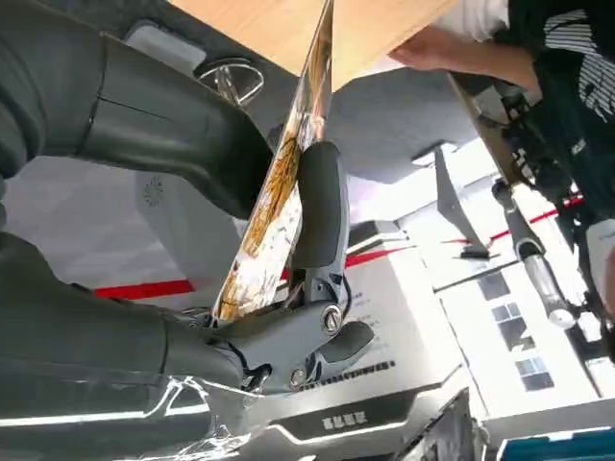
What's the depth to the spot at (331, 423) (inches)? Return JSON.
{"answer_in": 226.5}
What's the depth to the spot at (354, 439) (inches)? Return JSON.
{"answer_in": 219.9}
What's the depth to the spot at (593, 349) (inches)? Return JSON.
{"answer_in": 198.4}
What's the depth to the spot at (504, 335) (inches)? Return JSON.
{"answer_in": 218.8}
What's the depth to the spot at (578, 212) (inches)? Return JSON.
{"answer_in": 66.7}
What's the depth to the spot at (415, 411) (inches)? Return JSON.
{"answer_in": 203.6}
